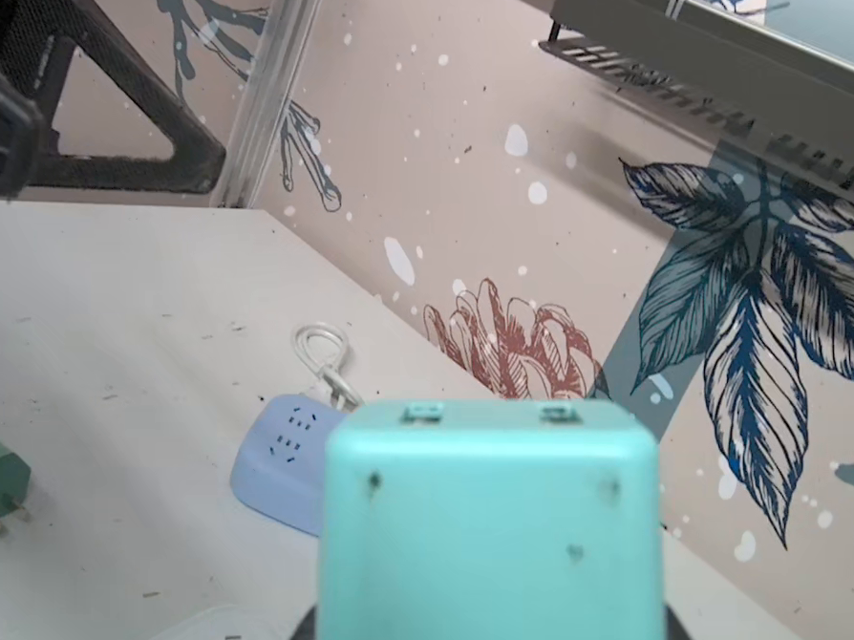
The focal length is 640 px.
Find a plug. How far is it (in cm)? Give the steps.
Position in the image: (488, 575)
Endpoints: (316, 624), (666, 624)
Span in pixels = 666 − 316 = 350 px
Physical span ≈ 4.0 cm
Depth = focal length × physical span / span in pixels = 640 × 4.0 / 350 = 7.3 cm
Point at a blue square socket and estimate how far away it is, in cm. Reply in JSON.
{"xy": [285, 463], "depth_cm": 42.6}
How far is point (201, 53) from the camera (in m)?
0.782
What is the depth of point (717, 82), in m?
0.466
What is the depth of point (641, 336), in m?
0.668
